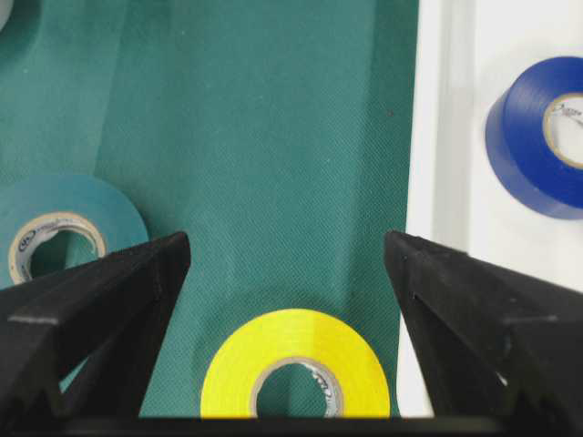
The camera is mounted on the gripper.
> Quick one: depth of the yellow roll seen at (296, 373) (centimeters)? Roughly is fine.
25 centimeters, roughly.
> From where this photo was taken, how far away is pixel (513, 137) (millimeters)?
The depth is 262 millimeters.
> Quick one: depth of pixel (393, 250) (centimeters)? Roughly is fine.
Roughly 15 centimeters.
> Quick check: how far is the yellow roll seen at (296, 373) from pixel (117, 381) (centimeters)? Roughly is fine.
It's about 14 centimeters.
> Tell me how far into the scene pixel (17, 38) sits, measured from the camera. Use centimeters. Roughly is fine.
Roughly 27 centimeters from the viewpoint.
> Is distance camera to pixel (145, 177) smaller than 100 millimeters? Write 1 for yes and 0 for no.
0
